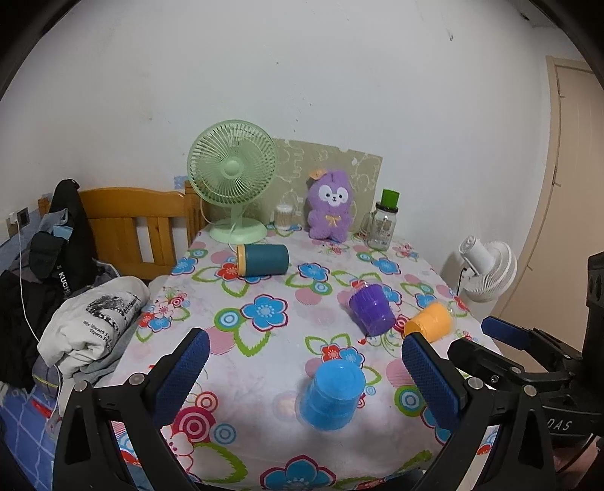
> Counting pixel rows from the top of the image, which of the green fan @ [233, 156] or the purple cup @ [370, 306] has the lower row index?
the green fan
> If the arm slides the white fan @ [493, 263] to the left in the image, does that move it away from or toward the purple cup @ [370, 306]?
toward
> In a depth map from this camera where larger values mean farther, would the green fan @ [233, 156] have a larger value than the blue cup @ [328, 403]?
yes
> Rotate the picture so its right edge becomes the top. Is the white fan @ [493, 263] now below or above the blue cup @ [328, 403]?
above
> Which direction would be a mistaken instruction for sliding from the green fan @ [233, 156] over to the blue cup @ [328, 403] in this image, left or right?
left
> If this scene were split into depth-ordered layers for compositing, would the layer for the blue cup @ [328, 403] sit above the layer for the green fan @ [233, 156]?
yes
